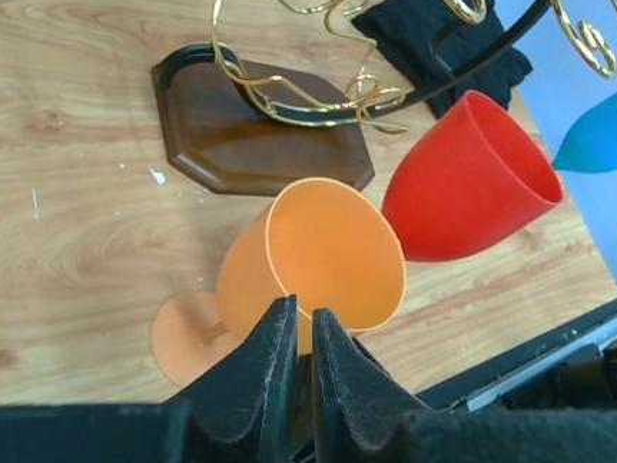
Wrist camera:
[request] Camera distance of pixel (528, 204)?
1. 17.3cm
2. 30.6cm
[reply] 2.
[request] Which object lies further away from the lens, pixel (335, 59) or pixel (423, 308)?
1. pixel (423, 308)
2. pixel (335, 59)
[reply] 2.
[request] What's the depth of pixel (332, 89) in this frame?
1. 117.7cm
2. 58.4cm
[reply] 2.
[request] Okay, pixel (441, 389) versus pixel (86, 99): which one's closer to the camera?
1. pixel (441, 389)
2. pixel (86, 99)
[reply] 2.
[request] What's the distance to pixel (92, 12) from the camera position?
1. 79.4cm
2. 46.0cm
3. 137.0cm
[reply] 2.
